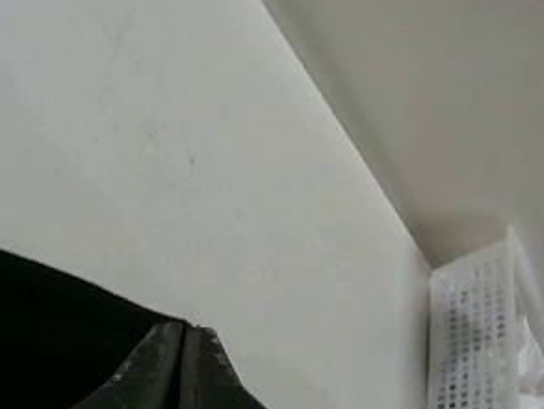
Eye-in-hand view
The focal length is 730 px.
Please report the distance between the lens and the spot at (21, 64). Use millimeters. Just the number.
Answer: 353
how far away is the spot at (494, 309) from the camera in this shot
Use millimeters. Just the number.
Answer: 826
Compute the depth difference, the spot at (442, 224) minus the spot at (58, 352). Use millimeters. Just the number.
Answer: 588
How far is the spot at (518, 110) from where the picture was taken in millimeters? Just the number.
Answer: 730
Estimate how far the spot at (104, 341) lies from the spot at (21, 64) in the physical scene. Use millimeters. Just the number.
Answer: 142
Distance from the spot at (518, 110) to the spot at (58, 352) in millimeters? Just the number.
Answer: 556
